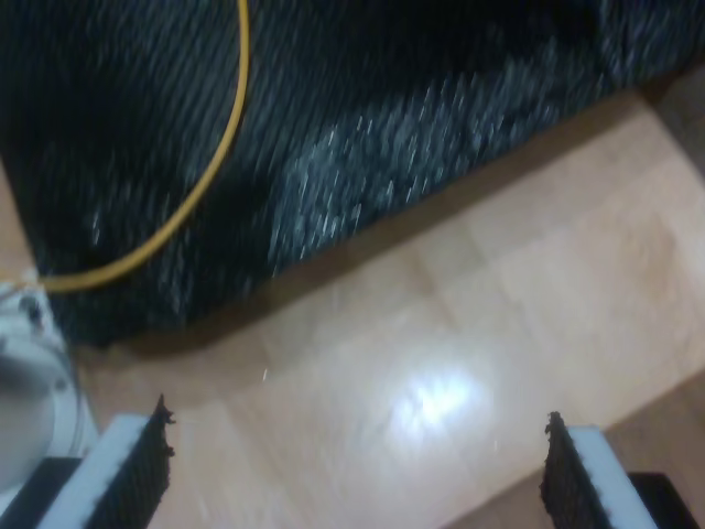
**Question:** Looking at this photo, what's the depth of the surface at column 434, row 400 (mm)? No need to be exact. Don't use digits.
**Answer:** four hundred sixty-eight millimetres

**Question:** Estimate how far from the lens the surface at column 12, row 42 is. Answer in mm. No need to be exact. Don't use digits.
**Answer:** four hundred eighty-seven millimetres

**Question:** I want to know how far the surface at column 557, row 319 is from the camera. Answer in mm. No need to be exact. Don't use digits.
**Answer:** four hundred seventy-nine millimetres

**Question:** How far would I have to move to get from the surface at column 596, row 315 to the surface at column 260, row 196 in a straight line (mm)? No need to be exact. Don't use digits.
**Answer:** two hundred fifty millimetres

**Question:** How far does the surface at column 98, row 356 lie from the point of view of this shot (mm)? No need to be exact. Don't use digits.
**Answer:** four hundred eighty-four millimetres

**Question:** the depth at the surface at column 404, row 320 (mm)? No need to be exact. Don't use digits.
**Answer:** four hundred eighty-four millimetres

